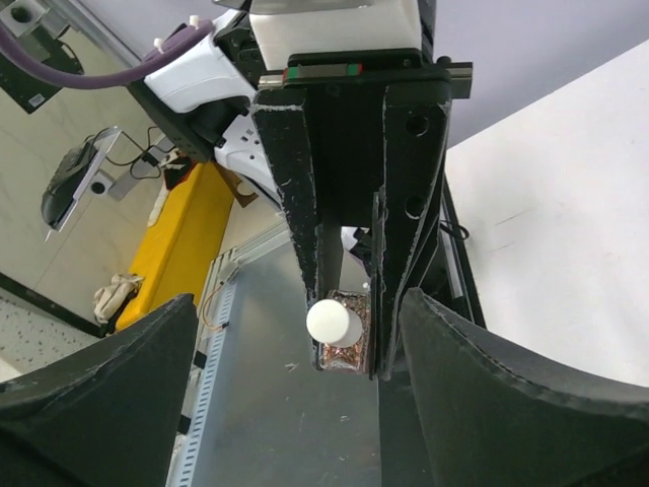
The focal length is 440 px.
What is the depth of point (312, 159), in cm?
17.1
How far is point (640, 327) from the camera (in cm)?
39.1
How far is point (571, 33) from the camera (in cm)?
62.4
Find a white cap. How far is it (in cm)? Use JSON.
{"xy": [334, 324], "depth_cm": 15.4}
